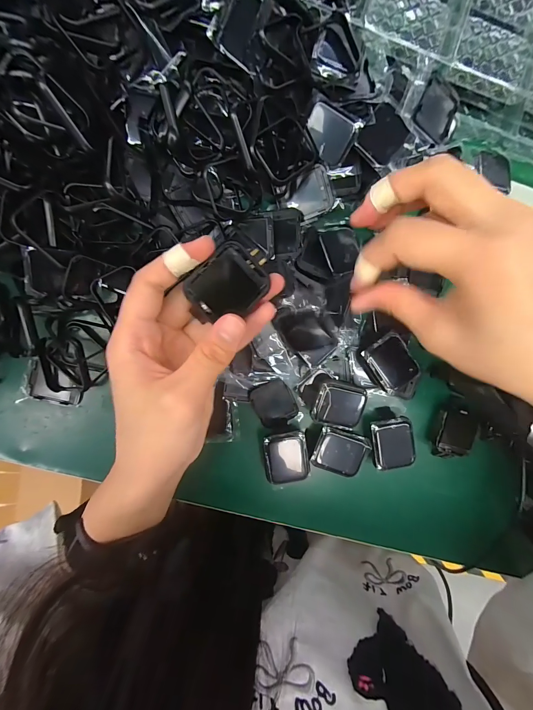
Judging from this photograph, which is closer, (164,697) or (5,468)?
(164,697)

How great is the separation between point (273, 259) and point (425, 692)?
0.286m

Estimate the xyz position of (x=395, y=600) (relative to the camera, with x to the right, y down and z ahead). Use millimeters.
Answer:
(113, 215, 265)

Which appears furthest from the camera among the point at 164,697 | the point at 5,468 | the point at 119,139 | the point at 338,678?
the point at 5,468

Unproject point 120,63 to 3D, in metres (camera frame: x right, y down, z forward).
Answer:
(-0.098, -0.195, 0.202)

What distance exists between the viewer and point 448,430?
0.860 feet

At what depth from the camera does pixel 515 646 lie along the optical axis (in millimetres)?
223

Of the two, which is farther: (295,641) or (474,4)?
(474,4)

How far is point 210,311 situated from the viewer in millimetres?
174

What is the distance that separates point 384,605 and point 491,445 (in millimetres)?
169

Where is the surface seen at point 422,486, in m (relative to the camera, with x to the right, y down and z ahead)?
(0.150, 0.126, 0.290)

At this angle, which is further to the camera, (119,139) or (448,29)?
(448,29)

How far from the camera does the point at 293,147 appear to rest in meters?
0.225

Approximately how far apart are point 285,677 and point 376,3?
0.453m

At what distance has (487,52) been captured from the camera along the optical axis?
0.770 feet

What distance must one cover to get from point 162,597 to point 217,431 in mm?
112

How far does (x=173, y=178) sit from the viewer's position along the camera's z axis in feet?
0.726

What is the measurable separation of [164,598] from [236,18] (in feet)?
1.204

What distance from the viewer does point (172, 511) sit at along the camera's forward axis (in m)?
0.242

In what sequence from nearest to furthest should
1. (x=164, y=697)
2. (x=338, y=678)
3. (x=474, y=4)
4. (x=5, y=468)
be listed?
(x=164, y=697) < (x=338, y=678) < (x=474, y=4) < (x=5, y=468)

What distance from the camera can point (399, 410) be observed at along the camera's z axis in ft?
0.886

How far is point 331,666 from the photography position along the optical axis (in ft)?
0.577

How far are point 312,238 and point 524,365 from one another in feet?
0.536
